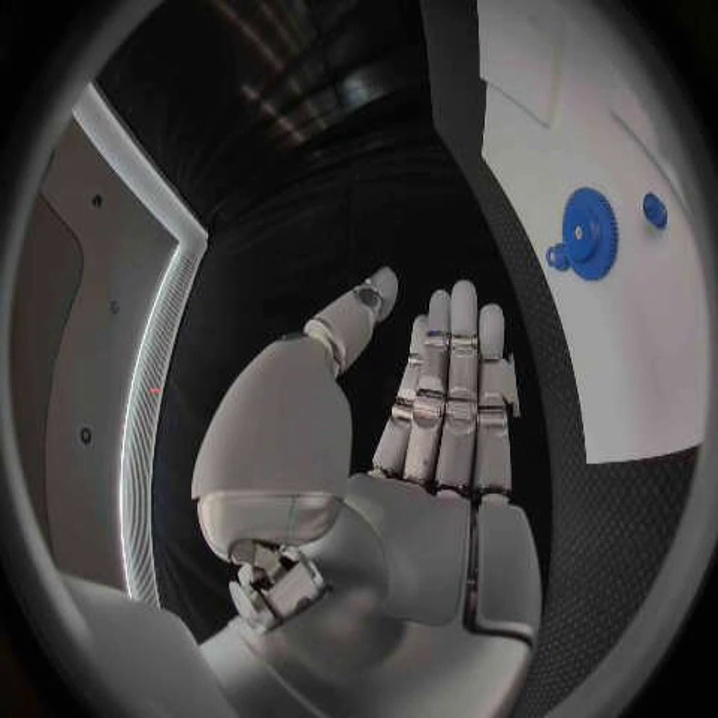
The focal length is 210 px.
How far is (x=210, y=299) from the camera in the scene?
1.07 m

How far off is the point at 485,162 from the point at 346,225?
2.216 ft

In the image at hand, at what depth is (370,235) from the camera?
2.537 feet

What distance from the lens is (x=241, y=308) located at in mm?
924

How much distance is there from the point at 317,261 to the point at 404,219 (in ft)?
1.28

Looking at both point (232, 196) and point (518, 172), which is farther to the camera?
point (232, 196)

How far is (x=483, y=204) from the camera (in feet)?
1.04

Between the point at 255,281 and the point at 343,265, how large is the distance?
505 millimetres

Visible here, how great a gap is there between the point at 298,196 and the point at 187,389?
112.9cm

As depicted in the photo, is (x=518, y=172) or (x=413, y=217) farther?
(x=413, y=217)

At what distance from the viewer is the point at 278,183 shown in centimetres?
112.0

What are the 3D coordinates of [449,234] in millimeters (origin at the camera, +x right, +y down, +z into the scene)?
(322, -368, 650)

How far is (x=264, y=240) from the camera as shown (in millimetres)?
1015

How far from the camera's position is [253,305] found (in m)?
0.90

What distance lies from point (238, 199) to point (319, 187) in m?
0.74

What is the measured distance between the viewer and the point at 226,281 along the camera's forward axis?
104.3 centimetres

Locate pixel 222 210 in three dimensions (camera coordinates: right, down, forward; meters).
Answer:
(-1.108, -0.952, 1.224)

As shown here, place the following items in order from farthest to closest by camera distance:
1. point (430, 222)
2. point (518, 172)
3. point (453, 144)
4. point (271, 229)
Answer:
point (271, 229) > point (430, 222) > point (453, 144) > point (518, 172)

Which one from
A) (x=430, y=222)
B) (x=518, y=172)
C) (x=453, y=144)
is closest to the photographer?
(x=518, y=172)

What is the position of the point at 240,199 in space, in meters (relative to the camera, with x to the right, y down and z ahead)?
(-0.911, -0.962, 1.186)

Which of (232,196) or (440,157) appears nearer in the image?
(440,157)

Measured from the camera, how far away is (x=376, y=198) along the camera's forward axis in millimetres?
818

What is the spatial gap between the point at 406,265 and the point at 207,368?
1064mm
